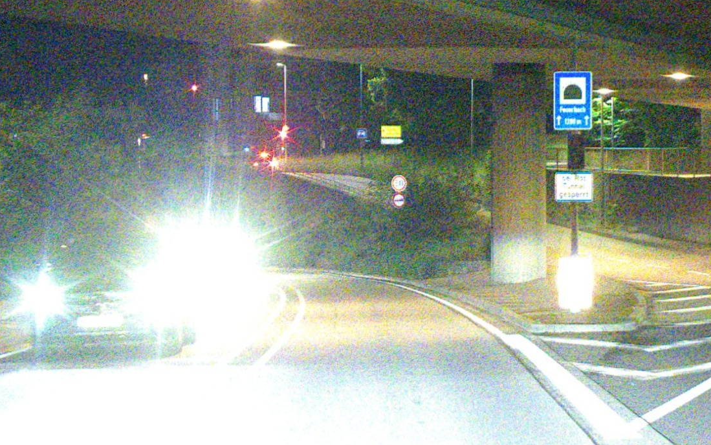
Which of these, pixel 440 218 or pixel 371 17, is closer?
pixel 371 17

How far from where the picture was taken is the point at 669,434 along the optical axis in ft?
51.5

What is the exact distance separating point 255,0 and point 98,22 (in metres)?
6.45

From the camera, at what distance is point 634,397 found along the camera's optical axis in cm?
1881

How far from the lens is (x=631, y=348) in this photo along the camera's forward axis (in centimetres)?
2656

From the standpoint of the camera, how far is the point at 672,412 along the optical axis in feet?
57.4

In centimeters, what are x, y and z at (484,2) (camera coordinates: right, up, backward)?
(227, 384, -3906)

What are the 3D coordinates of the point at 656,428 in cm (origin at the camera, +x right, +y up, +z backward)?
(221, -150, -1619)

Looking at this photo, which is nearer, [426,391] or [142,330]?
[426,391]

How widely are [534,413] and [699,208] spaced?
60443mm

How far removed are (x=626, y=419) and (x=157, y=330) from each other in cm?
1268

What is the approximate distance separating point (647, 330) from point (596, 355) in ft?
19.3

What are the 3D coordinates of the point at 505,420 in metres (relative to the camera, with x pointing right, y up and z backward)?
(1.16, -1.52, -17.14)

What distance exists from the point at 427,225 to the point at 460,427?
58335 millimetres

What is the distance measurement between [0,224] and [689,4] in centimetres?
1581

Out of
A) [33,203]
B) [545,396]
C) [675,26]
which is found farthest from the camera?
[675,26]

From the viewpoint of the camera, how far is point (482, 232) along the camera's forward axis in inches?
2763

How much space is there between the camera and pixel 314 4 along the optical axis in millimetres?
37495

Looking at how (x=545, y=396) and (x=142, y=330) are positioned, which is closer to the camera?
(x=545, y=396)

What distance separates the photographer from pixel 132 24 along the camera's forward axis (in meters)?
43.2

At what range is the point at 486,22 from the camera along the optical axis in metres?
40.8

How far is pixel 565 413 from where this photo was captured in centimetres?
1762

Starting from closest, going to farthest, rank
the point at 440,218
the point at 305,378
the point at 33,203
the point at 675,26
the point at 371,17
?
the point at 305,378 → the point at 371,17 → the point at 33,203 → the point at 675,26 → the point at 440,218
